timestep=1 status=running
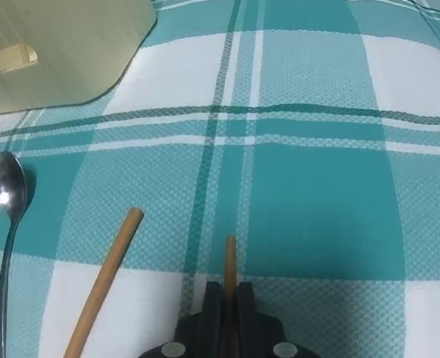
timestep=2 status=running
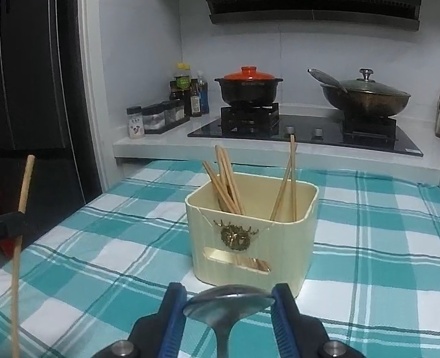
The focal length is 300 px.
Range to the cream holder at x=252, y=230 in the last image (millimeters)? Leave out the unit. 344
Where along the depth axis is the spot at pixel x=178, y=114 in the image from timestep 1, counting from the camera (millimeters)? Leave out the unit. 177
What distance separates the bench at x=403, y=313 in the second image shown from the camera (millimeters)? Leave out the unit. 314
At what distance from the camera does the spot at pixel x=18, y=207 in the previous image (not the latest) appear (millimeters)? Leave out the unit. 160
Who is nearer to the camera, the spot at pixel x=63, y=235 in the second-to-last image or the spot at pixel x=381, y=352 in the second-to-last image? spot at pixel x=381, y=352 in the second-to-last image
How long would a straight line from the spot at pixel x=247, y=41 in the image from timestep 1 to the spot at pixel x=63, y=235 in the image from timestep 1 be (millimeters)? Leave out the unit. 176
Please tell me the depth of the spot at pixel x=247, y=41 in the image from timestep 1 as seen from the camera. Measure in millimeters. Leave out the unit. 203
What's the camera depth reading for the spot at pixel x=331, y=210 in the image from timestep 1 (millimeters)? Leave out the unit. 131
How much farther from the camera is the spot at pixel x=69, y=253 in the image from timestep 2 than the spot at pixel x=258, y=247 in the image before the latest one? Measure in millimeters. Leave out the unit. 367
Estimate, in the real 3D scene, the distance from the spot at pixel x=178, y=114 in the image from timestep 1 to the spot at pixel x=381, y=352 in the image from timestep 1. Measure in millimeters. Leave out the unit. 164
